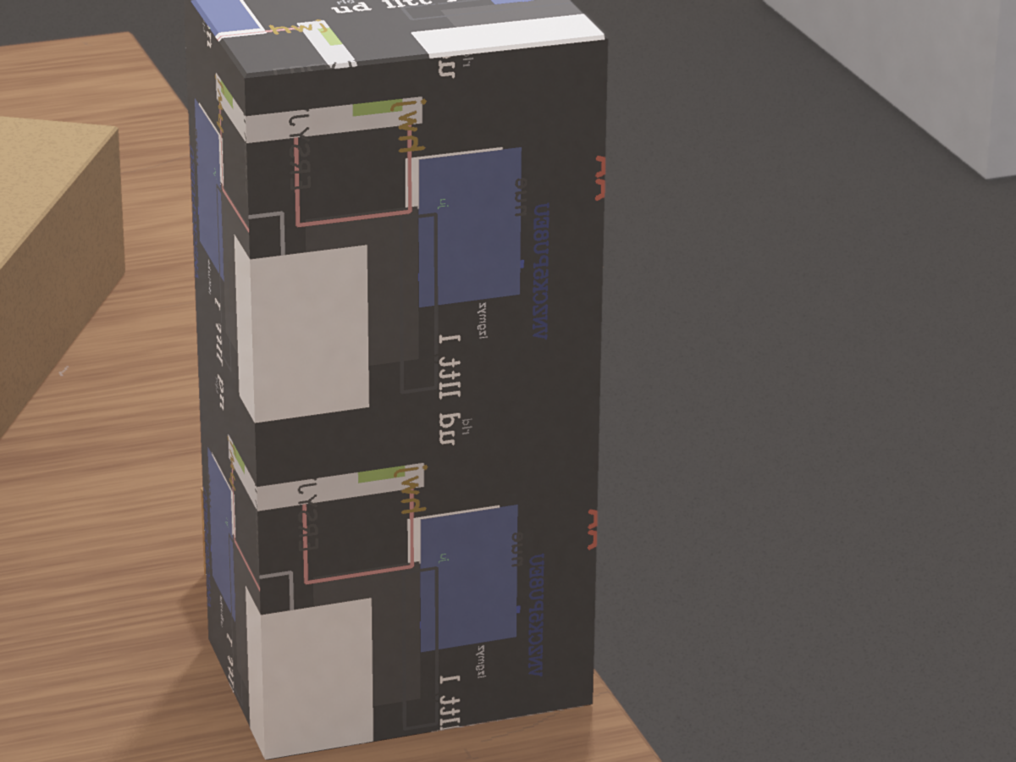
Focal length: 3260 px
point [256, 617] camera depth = 0.77 m
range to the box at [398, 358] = 0.75 m
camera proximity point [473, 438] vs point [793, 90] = point [473, 438]
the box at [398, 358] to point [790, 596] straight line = 1.45 m
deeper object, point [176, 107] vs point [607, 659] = point [607, 659]
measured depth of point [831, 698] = 2.06 m
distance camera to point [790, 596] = 2.17 m
